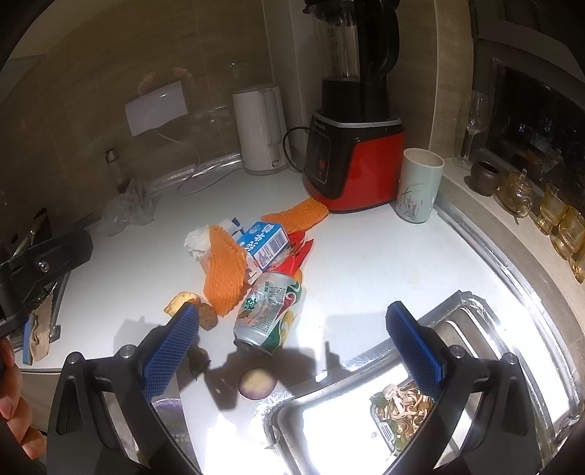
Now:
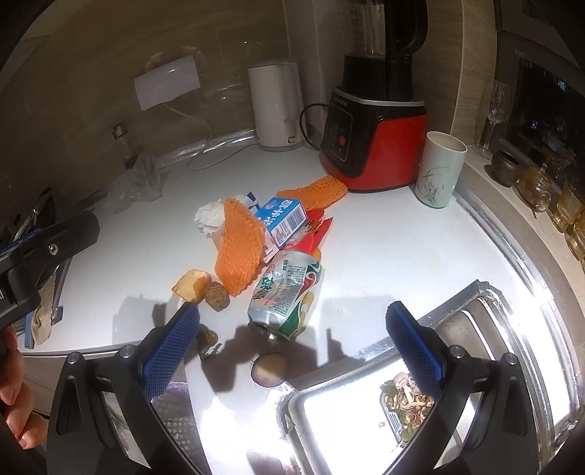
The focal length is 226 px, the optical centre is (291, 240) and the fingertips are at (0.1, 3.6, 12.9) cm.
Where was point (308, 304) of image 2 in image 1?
[288, 322]
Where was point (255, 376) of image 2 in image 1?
[242, 389]
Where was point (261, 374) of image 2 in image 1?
[247, 387]
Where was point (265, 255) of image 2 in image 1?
[249, 278]
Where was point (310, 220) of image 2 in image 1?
[291, 242]
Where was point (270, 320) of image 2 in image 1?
[253, 337]
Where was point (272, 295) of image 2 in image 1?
[255, 314]
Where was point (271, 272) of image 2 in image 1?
[254, 294]
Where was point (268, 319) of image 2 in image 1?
[251, 336]
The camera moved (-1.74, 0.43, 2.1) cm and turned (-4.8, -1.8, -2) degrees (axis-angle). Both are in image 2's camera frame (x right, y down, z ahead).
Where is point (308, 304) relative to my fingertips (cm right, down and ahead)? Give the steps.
Same point in image 1: (288, 322)
Lens distortion: small
Corrected for the turn = (288, 322) rotated by (4.8, 1.8, 2) degrees = (293, 301)
Disparity in x = 293 - 308 = -15 px
Pixels from centre = 293 - 291 = 2 px
Depth = (focal length * move right - pixels from centre * move ahead) / disparity = (226 * (-1.74) - 2 * 2.1) / (-15) = (-393.24 - 4.2) / (-15) = -397.44 / (-15) = 26.5 cm
Right of the camera ~ 1.9 cm
Down from the camera ~ 7.8 cm
Offset = (right, down, depth) - fingertips = (1.9, 7.8, 26.5) - (0.1, 3.6, 12.9) = (1.8, 4.2, 13.6) cm
Between the fingers? no
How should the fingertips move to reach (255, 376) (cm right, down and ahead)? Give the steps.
Same point in image 1: (242, 389)
Lens distortion: too large to triangulate
Depth ~ 22.3 cm
Right of the camera ~ -4.2 cm
Down from the camera ~ 15.6 cm
Offset = (right, down, depth) - fingertips = (-4.2, 15.6, 22.3) - (0.1, 3.6, 12.9) = (-4.3, 12.0, 9.4) cm
Between the fingers? no
